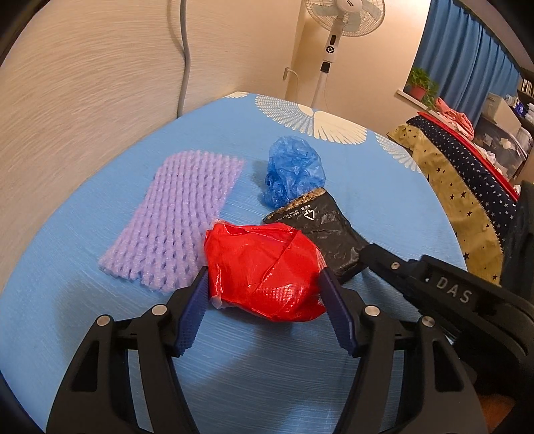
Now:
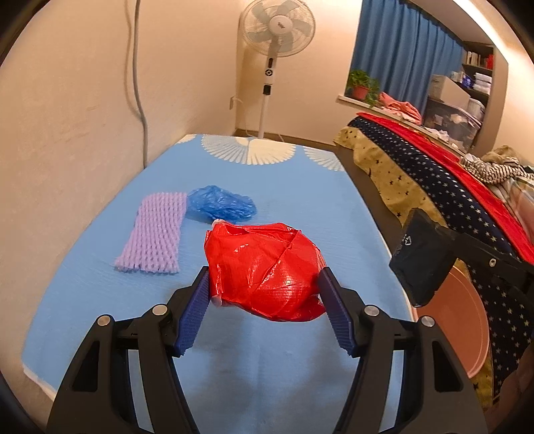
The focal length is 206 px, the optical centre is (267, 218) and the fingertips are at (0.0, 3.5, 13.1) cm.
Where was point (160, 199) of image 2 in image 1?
[194, 160]
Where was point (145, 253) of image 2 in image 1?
[153, 251]
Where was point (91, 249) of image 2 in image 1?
[73, 227]
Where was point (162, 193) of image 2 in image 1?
[198, 152]
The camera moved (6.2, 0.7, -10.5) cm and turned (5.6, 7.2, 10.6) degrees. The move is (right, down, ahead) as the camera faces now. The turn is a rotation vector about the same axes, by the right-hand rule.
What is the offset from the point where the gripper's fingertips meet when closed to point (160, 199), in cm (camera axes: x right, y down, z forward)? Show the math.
Same point in image 1: (194, 160)
Lens distortion: too large to triangulate
Depth by eye ~ 29.4 cm
Right of the camera ~ -16.9 cm
Down from the camera ~ -3.0 cm
Offset = (right, down, depth) - fingertips = (-16.9, -3.0, 29.4) - (0.0, 3.5, 13.1) = (-16.9, -6.5, 16.3) cm
Between the fingers? no
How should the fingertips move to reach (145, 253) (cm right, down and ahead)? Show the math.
Same point in image 1: (153, 251)
Lens distortion: large, but it mostly cancels out here
Without the rotation = (153, 251) rotated by (-5.6, -7.2, -10.6) degrees = (124, 301)
Disparity in y = 301 - 253 = 48 px
Pixels from centre = 301 - 218 = 83 px
Depth = (focal length * move down - pixels from centre * move ahead) / disparity = (206 * 0.7 - 83 * (-10.5)) / 48 = (144.2 - (-871.5)) / 48 = 1015.7 / 48 = 21.2 cm
Right of the camera ~ -14.5 cm
Down from the camera ~ 4.2 cm
Offset = (right, down, depth) - fingertips = (-14.5, 4.2, 21.2) - (0.0, 3.5, 13.1) = (-14.5, 0.7, 8.1) cm
Between the fingers? no
